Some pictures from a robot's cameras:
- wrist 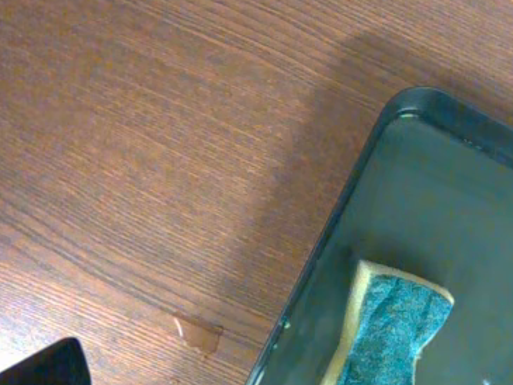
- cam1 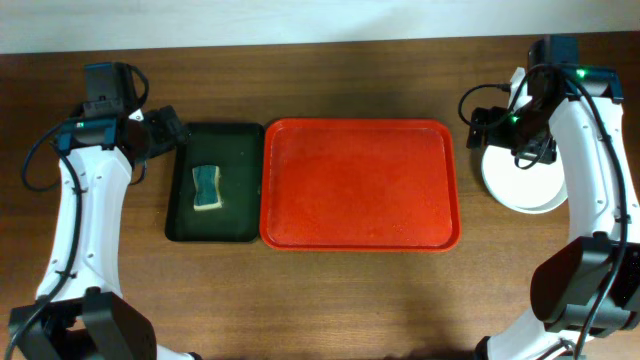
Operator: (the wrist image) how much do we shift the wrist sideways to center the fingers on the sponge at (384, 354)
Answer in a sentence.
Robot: It comes to 3.8 centimeters right.
